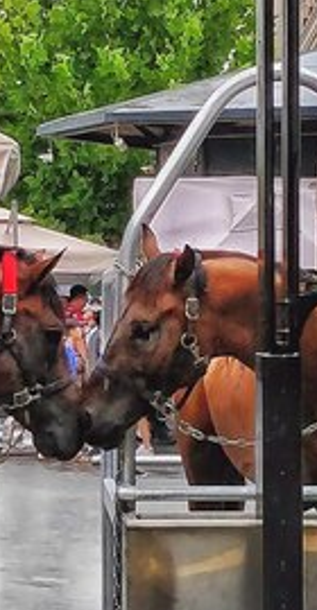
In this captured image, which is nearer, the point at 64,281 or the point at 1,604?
the point at 1,604

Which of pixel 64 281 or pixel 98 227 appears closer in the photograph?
pixel 64 281

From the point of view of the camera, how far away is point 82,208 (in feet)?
172

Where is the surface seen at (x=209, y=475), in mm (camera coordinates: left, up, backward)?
(-236, -793, -11979)

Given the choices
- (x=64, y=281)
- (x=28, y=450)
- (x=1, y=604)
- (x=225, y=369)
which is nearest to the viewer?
(x=225, y=369)

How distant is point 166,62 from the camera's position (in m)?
52.7

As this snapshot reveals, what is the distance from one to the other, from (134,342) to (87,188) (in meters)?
42.6

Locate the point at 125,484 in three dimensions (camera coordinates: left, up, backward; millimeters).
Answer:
(125, -687, -9854)

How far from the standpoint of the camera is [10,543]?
20841 mm

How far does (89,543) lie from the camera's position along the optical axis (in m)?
20.9

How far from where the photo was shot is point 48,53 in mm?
53152

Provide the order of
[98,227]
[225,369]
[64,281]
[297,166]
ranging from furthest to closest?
[98,227] → [64,281] → [225,369] → [297,166]

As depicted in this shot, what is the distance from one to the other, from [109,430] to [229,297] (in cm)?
69

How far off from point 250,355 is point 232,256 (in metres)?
0.42

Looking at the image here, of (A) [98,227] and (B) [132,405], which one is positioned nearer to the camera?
(B) [132,405]

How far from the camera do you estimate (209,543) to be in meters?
9.18

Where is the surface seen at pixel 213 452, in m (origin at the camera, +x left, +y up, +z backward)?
(-0.26, -0.69, -11.96)

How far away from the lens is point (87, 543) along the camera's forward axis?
20.9 meters

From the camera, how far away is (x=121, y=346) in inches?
390

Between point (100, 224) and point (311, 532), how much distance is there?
43.9 metres

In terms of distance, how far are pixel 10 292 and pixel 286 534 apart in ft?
5.59

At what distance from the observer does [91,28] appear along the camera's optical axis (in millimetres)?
53315

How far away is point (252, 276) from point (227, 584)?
1.37 metres
